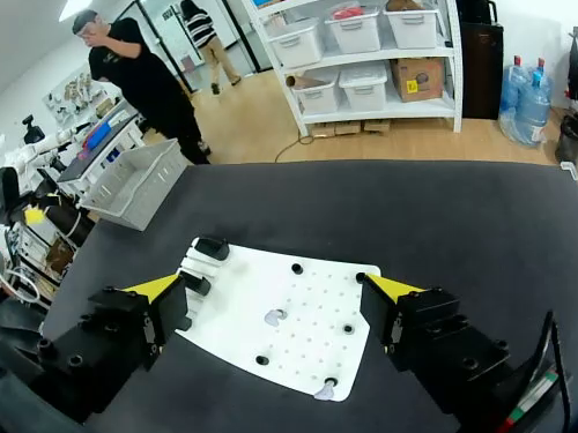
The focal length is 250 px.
Does the board @ (296, 329) sit beyond the 0.5 meters mark from the camera? No
Find out if pixel (317, 56) is farther than 0.5 meters from the camera Yes
